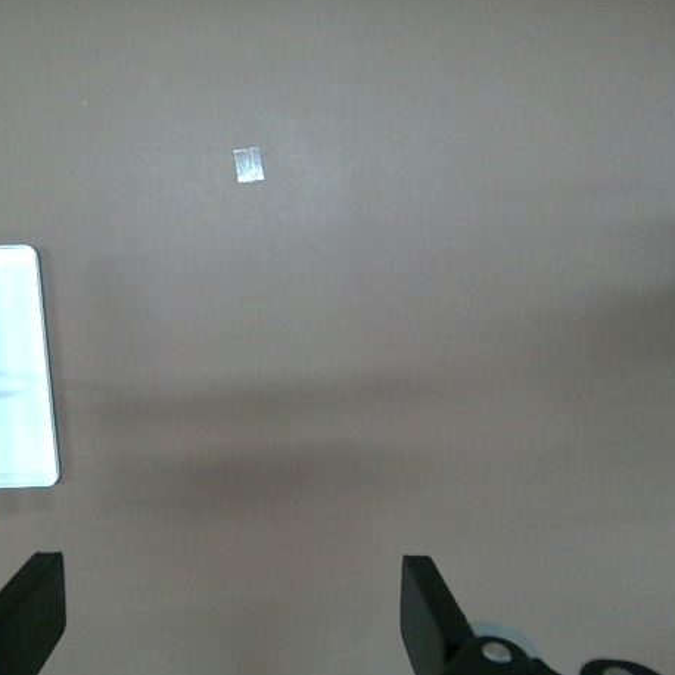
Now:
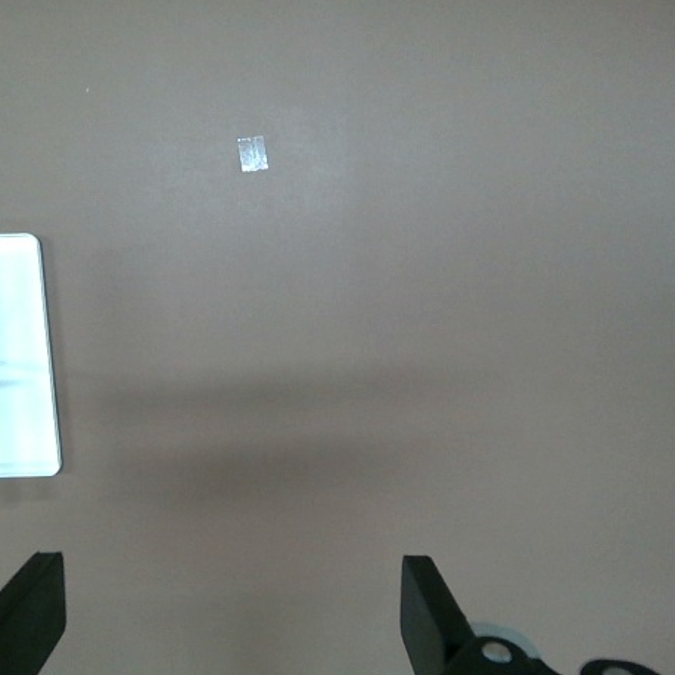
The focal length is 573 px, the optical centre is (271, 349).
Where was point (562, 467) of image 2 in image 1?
[558, 474]
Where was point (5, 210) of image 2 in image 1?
[3, 221]
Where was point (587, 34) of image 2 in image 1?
[577, 46]
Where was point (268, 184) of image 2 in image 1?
[264, 195]
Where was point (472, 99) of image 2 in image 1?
[465, 110]
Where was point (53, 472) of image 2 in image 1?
[51, 482]
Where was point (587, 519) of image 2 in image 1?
[584, 525]
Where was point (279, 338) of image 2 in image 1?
[276, 347]
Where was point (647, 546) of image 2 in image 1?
[645, 551]
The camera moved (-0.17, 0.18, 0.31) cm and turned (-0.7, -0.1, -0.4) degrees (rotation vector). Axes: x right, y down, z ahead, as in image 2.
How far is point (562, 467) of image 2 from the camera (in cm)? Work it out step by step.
In image 1: (558, 474)
Lens distortion: small
Without the rotation = (558, 474) rotated by (0.7, 0.1, 0.4) degrees = (558, 469)
Shift in x = 558 - 562 = -4 px, too small to triangulate
Depth by eye: about 58.1 cm
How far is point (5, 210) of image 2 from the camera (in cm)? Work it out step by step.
In image 1: (3, 221)
Lens distortion: small
Without the rotation = (3, 221) rotated by (0.7, 0.1, 0.4) degrees = (4, 212)
Shift in y = 212 - 210 = 2 px, too small to triangulate
Depth by eye: about 53.8 cm
